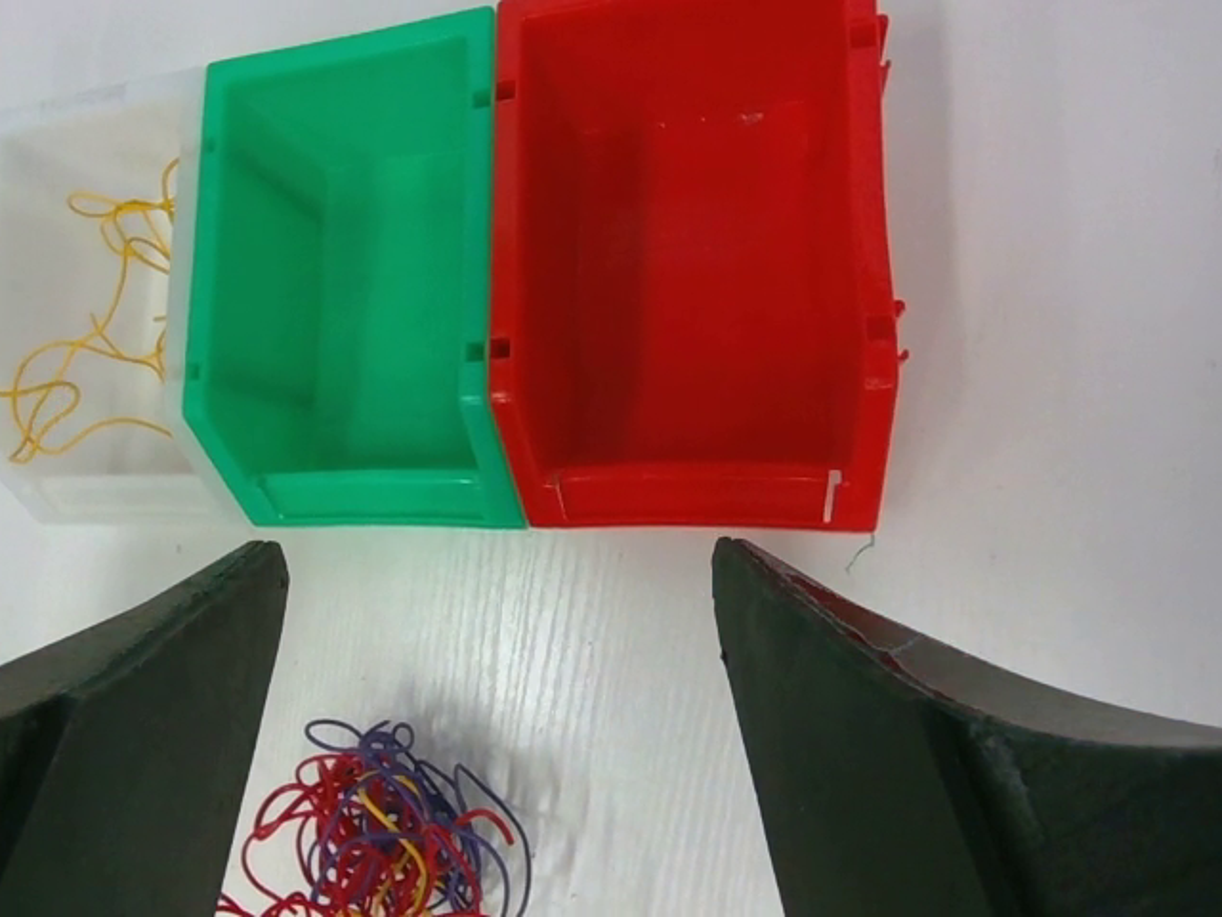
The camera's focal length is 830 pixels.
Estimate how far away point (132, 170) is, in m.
0.374
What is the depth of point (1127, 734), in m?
0.062
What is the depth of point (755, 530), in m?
0.310
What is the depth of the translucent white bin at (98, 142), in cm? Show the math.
Real span ≈ 18.1 cm
Opposite edges: (65, 99), (101, 520)
Span in pixels = sqrt((101 - 65)^2 + (520 - 99)^2) = 423 px
Depth = focal length * real span / span in pixels = 830 * 18.1 / 423 = 35.5 cm
